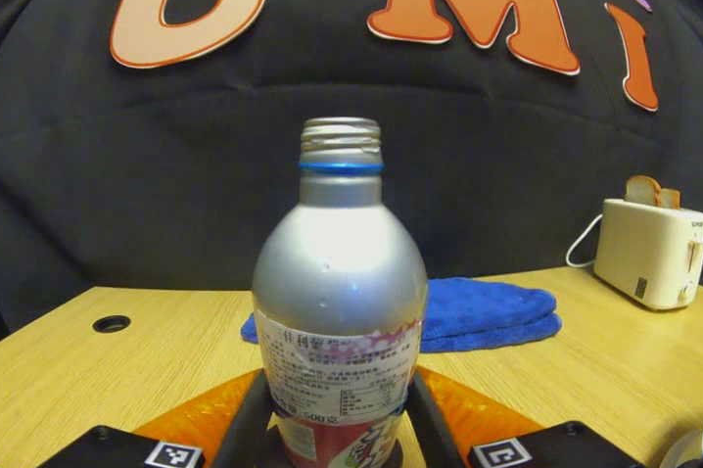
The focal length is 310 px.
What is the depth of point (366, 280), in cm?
8.5
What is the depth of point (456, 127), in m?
0.36
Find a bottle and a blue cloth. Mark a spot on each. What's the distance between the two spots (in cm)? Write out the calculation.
Bottle: at (338, 273), depth ≈ 8.4 cm
Blue cloth: at (486, 314), depth ≈ 28.1 cm
Gap in the image plane ≈ 17.1 cm
Depth gap = 28.1 − 8.4 = 19.7 cm
Straight-line distance = √(gap in the image plane² + depth gap²) = √(17.1² + 19.7²) = 26.1 cm
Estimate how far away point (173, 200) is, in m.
0.37
